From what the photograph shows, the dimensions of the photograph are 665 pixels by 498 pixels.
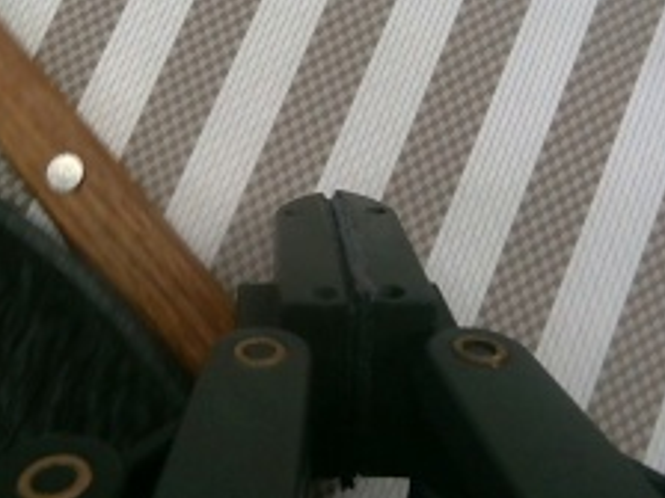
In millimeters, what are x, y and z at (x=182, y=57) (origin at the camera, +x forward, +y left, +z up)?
(112, 27, 34)

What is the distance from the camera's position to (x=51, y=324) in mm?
88

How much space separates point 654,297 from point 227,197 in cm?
7.6

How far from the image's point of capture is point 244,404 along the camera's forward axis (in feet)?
0.20

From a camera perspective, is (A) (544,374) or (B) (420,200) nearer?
(A) (544,374)

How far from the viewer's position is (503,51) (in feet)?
0.38

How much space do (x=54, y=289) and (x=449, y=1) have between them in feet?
0.28

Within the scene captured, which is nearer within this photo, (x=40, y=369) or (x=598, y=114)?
(x=40, y=369)

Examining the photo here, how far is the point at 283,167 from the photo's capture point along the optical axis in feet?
0.37

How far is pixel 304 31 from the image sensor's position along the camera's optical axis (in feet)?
0.38

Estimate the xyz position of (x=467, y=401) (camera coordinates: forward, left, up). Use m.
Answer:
(0.064, -0.013, -0.015)

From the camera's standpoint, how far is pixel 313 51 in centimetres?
11.4

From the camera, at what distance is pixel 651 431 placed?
0.12 meters

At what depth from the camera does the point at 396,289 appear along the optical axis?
0.08m

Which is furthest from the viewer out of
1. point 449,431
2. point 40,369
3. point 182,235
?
point 182,235

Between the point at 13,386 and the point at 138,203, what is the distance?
0.112 feet

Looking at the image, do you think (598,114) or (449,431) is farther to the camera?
(598,114)

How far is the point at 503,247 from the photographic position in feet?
0.38

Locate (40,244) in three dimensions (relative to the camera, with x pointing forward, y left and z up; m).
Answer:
(0.085, 0.040, 0.001)

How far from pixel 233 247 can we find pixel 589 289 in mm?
62

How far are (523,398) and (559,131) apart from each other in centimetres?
6.7

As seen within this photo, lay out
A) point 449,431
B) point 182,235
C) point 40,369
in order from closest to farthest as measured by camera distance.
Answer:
1. point 449,431
2. point 40,369
3. point 182,235

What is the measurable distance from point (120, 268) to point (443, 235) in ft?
0.18
